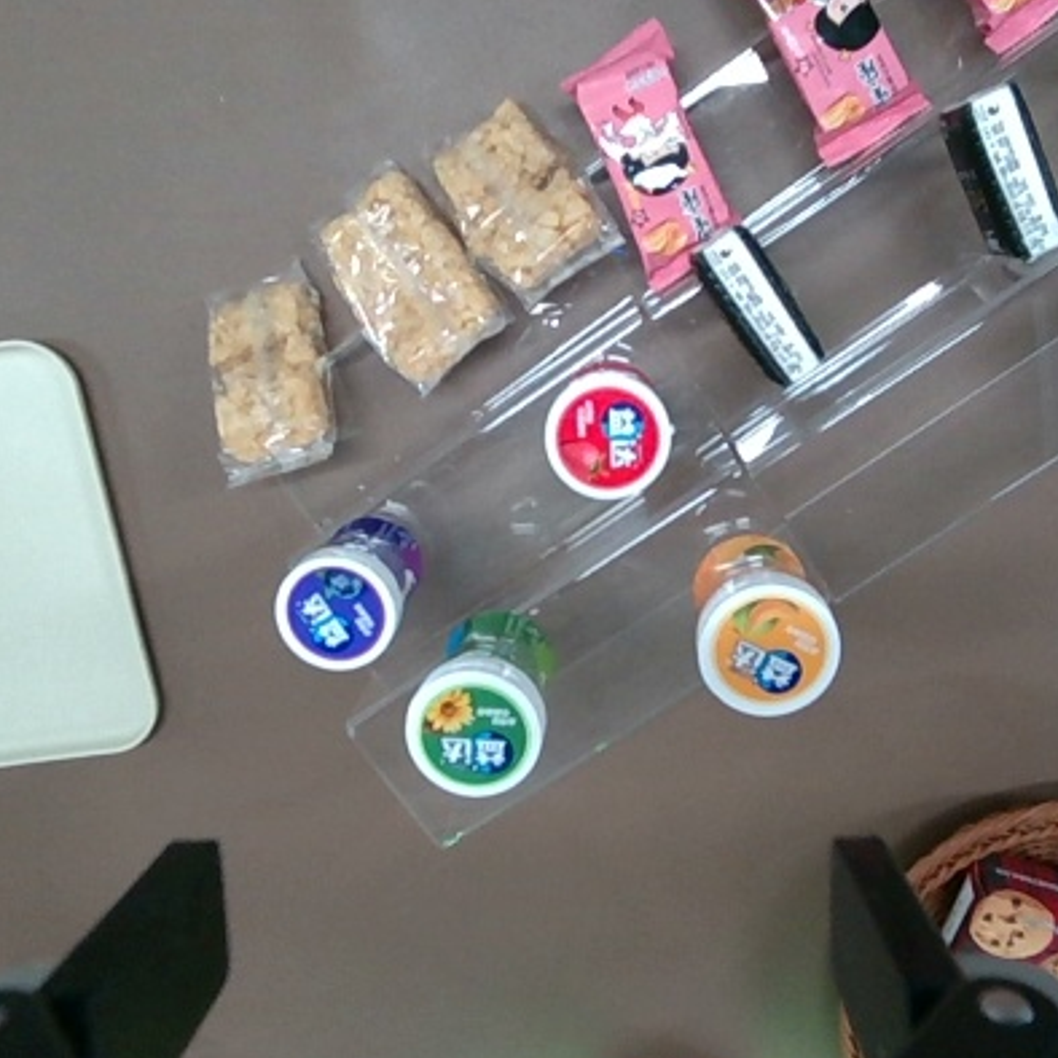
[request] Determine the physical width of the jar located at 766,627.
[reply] About 5.3 centimeters
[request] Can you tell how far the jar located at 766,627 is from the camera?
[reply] About 39.7 centimeters
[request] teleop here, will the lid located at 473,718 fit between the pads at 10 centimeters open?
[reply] Yes
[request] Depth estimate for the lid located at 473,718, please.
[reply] About 41.2 centimeters
